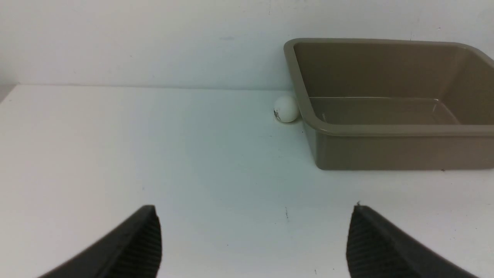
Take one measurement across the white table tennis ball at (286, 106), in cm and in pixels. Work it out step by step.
Actual size ≈ 4.0 cm
Edge pixels: (286, 95), (286, 122)
Apparent size = 122 - 95 = 27 px
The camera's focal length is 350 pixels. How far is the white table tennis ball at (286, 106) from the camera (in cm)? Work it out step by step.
Depth = focal length * actual size / apparent size = 350 * 4.0 / 27 = 51.9 cm
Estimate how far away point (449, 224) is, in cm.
39.9
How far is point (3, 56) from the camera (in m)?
0.532
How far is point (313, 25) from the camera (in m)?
0.529
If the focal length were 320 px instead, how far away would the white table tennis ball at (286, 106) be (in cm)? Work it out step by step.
Depth = focal length * actual size / apparent size = 320 * 4.0 / 27 = 47.4 cm
